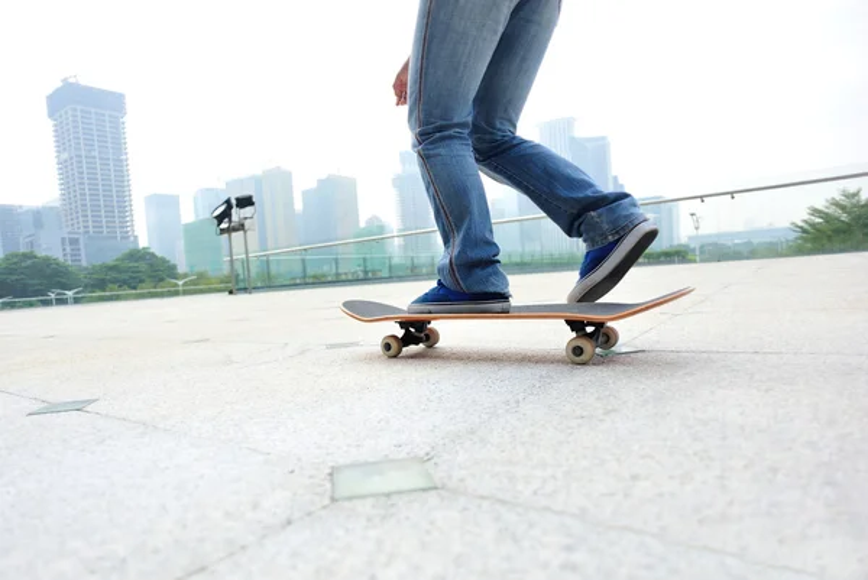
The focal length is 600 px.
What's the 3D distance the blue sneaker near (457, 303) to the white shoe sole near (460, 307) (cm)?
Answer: 1.4 centimetres
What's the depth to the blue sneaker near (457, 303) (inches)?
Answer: 58.6 inches
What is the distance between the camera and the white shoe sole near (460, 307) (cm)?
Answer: 148.3 centimetres
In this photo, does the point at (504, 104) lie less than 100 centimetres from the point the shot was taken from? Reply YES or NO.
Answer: NO
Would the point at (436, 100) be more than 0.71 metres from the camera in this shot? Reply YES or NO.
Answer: YES
